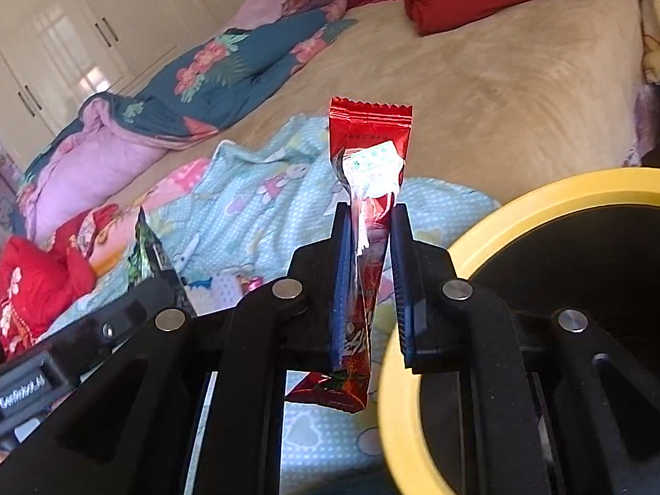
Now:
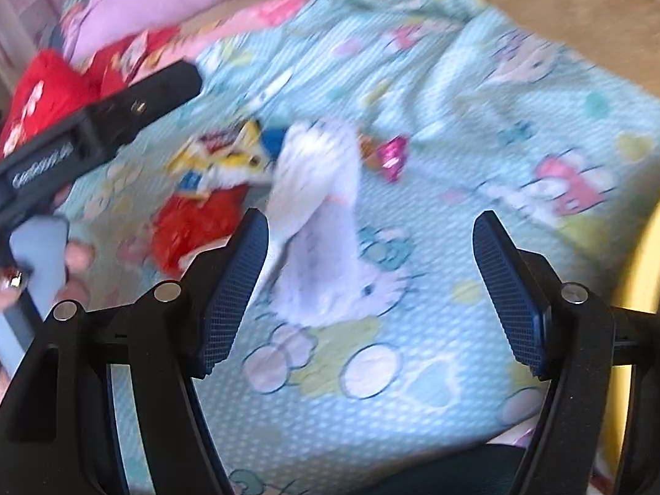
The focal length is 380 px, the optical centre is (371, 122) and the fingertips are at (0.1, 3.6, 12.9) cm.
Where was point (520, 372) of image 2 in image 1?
[360, 417]
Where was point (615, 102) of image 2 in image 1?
[410, 207]
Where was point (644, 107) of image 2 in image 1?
[436, 203]
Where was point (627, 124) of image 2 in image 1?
[418, 224]
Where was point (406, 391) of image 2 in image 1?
[288, 437]
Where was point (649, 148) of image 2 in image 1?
[439, 237]
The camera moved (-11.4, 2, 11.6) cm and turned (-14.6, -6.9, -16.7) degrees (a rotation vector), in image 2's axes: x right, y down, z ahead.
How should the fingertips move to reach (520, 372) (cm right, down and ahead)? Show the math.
In image 1: (360, 417)
Lens distortion: too large to triangulate
Depth: about 16.0 cm
Right of the camera: about 8.1 cm
Down from the camera: about 13.5 cm
Offset = (right, down, depth) - fingertips = (8.1, 13.5, 16.0) - (0.1, 3.6, 12.9) = (8.0, 9.9, 3.1) cm
If I closed now, would that point be between the fingertips? no
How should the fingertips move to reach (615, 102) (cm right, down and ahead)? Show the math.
In image 1: (410, 207)
Lens distortion: too large to triangulate
Depth: about 23.3 cm
Right of the camera: about 17.7 cm
Down from the camera: about -1.5 cm
Offset = (right, down, depth) - fingertips = (17.7, -1.5, 23.3) - (0.1, 3.6, 12.9) = (17.6, -5.1, 10.4) cm
If I closed now, would that point be between the fingertips? no
